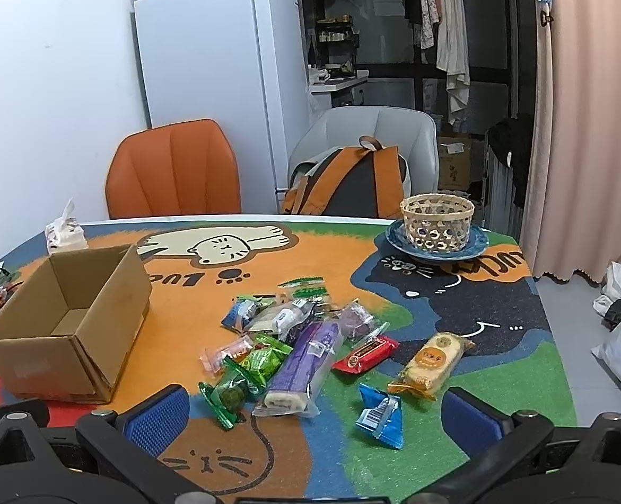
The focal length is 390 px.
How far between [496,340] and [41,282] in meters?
0.594

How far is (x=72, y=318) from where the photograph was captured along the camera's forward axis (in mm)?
505

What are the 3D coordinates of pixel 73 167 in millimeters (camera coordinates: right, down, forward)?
(-736, -283, 1067)

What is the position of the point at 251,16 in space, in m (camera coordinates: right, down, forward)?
(-0.192, -0.783, 1.134)

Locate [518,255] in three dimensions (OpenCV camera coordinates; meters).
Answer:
(0.333, 0.000, 0.574)

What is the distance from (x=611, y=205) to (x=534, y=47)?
1.533 metres

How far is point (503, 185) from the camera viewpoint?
1749 millimetres

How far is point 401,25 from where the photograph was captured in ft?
9.480

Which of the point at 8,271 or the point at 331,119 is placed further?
the point at 331,119

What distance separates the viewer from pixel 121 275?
43.7 centimetres

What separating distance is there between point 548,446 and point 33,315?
56.0 cm

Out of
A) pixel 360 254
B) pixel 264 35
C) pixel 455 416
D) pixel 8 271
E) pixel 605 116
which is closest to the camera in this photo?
pixel 455 416

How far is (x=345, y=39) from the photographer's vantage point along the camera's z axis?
2888mm

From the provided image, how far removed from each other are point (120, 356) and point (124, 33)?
1.311 m

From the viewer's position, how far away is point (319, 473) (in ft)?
0.938

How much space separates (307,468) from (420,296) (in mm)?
282

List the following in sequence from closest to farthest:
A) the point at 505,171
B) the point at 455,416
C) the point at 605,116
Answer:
1. the point at 455,416
2. the point at 605,116
3. the point at 505,171

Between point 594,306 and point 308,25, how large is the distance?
2.791 metres

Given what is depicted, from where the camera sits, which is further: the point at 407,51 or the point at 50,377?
the point at 407,51

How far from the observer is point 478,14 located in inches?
102.20

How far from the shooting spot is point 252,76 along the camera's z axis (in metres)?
1.231

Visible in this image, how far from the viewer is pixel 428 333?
1.419ft

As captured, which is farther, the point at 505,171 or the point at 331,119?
the point at 505,171
